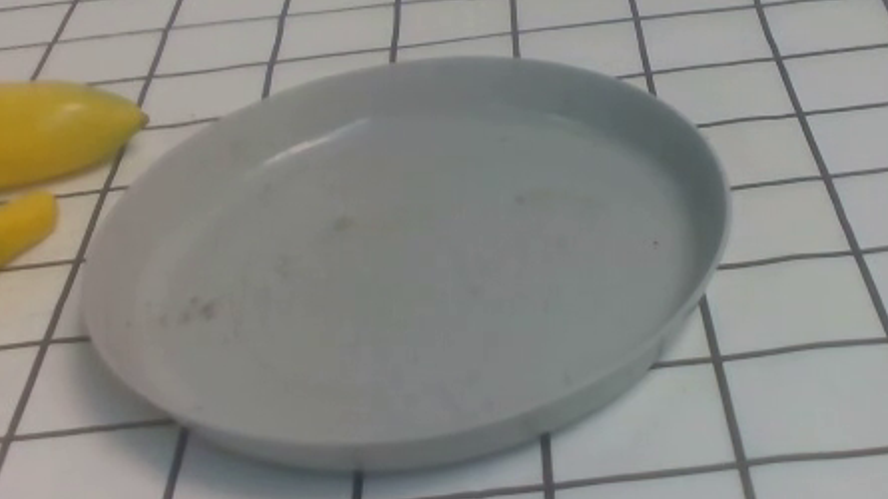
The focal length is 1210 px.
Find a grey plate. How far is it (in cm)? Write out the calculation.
Location: (406, 262)
Opposite edges: (84, 320), (728, 213)
Size in pixels = √((728 - 84)² + (320 - 213)²) = 653 px
Actual size ≈ 18.4 cm
Distance = focal length · actual size / size in pixels = 1210 · 18.4 / 653 = 34.1 cm
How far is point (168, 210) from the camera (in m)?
0.38
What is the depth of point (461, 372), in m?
0.33
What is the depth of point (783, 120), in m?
0.42
